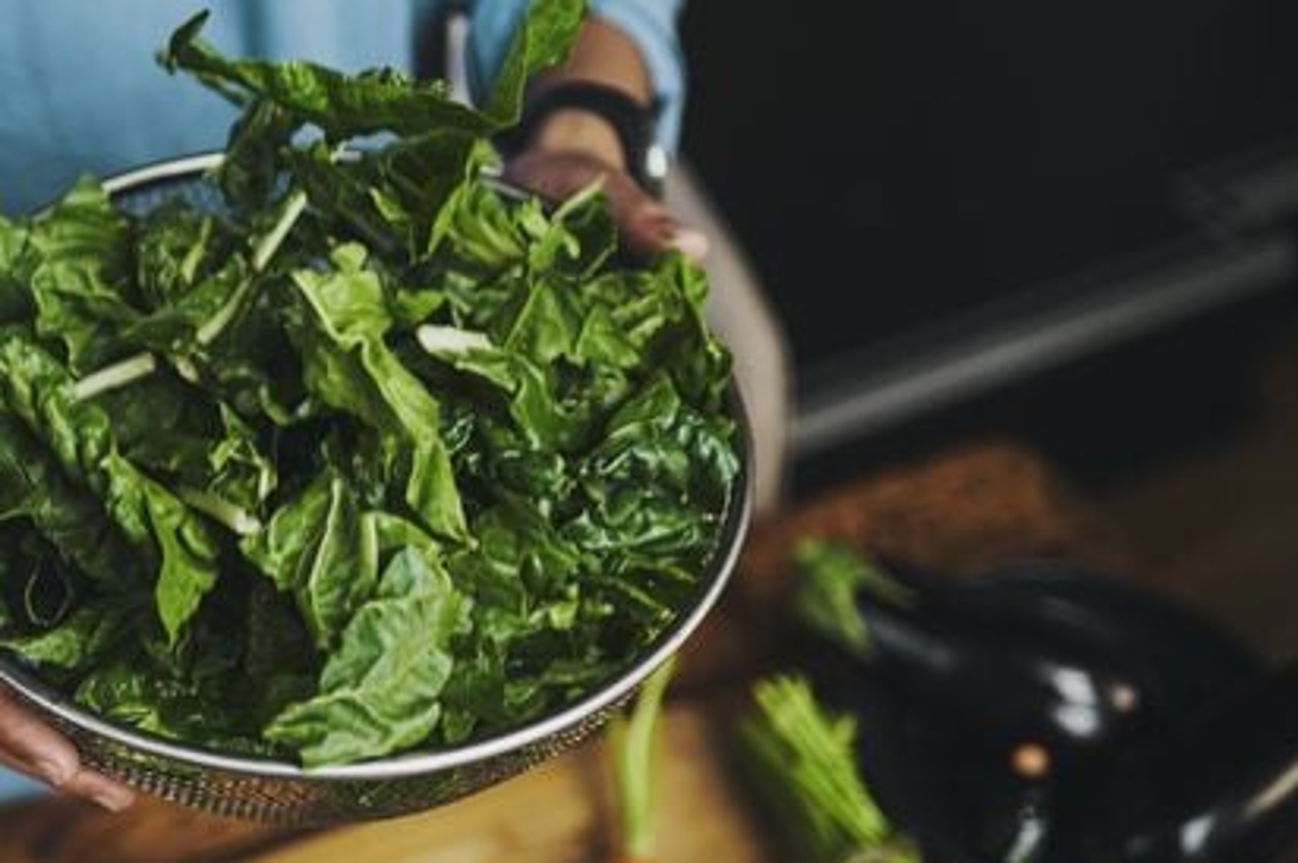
- the leafy green vegetable seen at (329, 423) vs the eggplant seen at (1028, 650) nearer: leafy green vegetable
- grip width for the eggplant seen at (1028, 650) (millimetres): 69
- measured depth of the metal colander seen at (55, 703) (millimetres): 888
- distance the eggplant seen at (1028, 650) to the metal colander seen at (55, 703) (millimetres): 439
